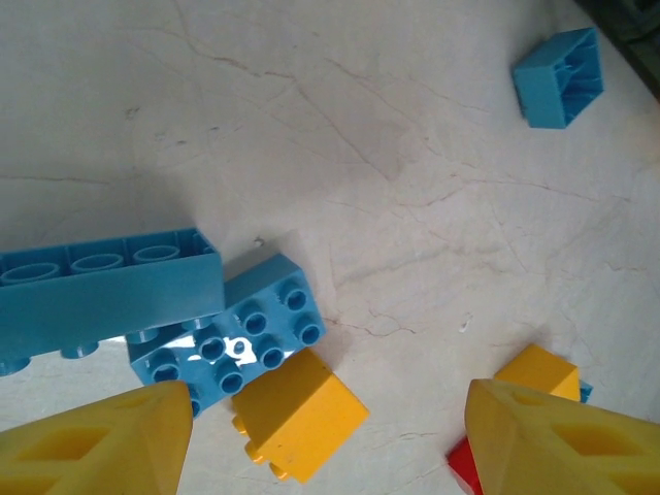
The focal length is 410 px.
<question>What's the z-distance of the spot at x=422, y=354 from the camera? Tell me briefly.</question>
<answer>Close to 21.9 cm.</answer>
<question>farther from camera: the spot at x=526, y=326 or the spot at x=335, y=180? Answer in a sentence.</question>
<answer>I'd go with the spot at x=526, y=326.</answer>
<question>Is the separation between the spot at x=594, y=312 and the camera under 60 cm? Reply YES or NO.</question>
<answer>YES</answer>
<question>Give the depth of the spot at x=227, y=182 relative to the camera. Tell me briefly.</question>
<answer>About 14.2 cm.</answer>
<question>Less than 10 cm from the camera: is that where the spot at x=535, y=297 is? Reply YES or NO.</question>
<answer>NO</answer>
<question>the depth at the spot at x=624, y=43? Tell me briefly.</question>
<answer>Estimated at 21.0 cm.</answer>
<question>How far is the spot at x=227, y=182 to the spot at x=422, y=354? Tell me briefly.</question>
<answer>roughly 14.1 cm</answer>
